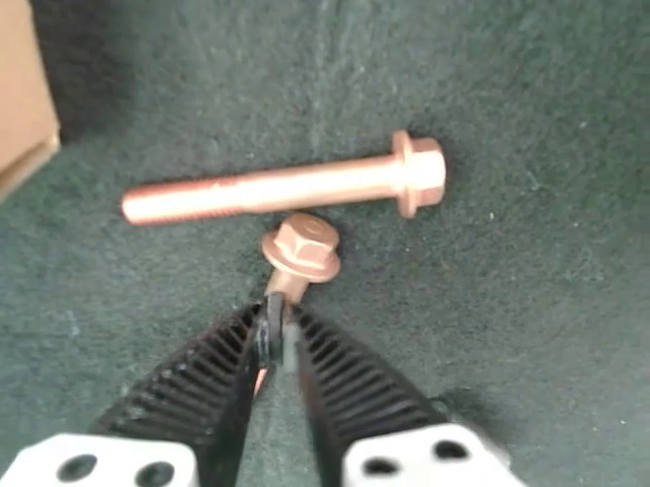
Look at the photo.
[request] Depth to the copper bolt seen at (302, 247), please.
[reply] 0.113 m
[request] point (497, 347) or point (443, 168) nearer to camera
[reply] point (443, 168)
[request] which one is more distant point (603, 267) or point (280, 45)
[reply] point (603, 267)
